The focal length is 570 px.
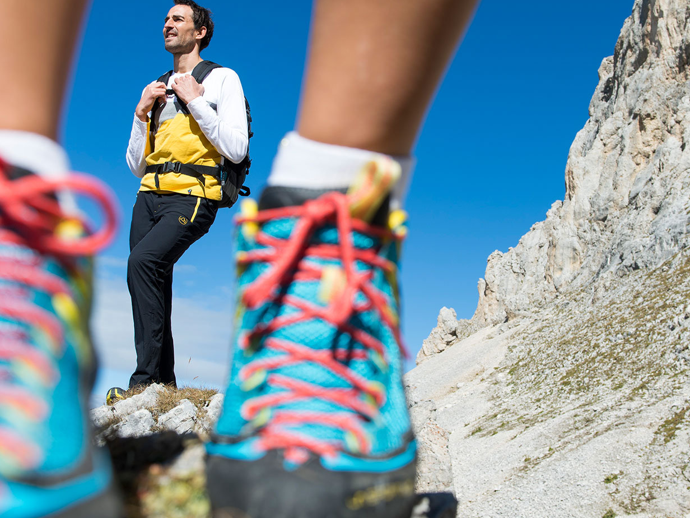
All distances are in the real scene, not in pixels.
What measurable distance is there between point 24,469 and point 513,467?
12.6m

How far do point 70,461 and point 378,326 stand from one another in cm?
70

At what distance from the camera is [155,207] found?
5.81 m

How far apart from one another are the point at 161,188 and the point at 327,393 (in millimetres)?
4894

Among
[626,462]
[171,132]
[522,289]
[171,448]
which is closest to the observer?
[171,448]

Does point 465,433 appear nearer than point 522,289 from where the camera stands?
Yes

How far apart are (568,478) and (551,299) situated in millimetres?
22994

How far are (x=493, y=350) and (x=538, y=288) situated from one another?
13.3 meters

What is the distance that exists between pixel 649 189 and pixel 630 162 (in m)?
6.64

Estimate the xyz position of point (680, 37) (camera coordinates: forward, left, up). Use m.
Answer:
(34.98, -20.89, 13.79)

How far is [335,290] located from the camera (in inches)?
51.0

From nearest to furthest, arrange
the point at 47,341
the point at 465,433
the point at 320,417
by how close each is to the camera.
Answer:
1. the point at 47,341
2. the point at 320,417
3. the point at 465,433

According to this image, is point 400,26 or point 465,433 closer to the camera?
point 400,26

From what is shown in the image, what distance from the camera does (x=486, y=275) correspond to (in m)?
46.3

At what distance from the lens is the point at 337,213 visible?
1.30 meters

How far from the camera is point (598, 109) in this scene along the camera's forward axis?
45.7 metres

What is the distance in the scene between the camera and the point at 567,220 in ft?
125

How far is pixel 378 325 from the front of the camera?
54.1 inches

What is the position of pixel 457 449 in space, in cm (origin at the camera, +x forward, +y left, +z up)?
(1539, -304, -514)

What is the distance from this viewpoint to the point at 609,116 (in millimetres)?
41970

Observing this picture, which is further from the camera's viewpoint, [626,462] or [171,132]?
[626,462]

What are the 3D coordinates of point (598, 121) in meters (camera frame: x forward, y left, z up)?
(44.43, -19.95, 10.81)

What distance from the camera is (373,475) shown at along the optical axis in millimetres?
1142
